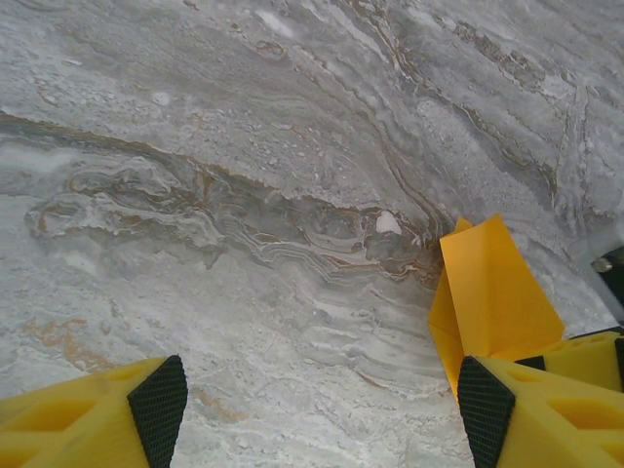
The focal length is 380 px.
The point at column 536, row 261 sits 33.8 cm from the camera.
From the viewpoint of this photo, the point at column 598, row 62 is 46.4 cm away.
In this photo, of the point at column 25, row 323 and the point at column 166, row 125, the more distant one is the point at column 166, row 125.
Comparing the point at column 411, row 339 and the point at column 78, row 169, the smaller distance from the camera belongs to the point at column 78, row 169.
